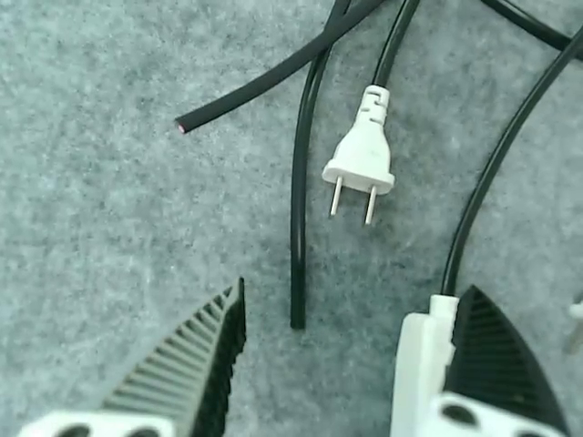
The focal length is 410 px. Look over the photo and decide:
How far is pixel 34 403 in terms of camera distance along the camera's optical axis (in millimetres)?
144

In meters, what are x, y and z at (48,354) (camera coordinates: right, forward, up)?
(-0.081, 0.144, -0.048)

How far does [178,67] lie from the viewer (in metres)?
0.142

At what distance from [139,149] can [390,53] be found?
0.303ft

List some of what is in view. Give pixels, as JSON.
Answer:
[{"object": "stiffish black cord", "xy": [394, 46]}]

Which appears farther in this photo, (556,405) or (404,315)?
(404,315)

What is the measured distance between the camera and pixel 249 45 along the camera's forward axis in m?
0.143

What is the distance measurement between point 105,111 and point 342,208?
88mm

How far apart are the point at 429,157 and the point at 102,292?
12.4 centimetres

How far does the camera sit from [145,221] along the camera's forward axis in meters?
0.142

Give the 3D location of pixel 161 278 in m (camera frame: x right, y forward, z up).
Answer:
(-0.042, 0.144, -0.022)

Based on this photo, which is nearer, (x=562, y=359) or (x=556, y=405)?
(x=556, y=405)

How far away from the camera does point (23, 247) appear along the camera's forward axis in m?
0.140

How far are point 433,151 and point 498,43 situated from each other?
0.045 m

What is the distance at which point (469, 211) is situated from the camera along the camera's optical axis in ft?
0.489

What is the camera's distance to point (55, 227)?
140mm

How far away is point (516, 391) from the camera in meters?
0.081
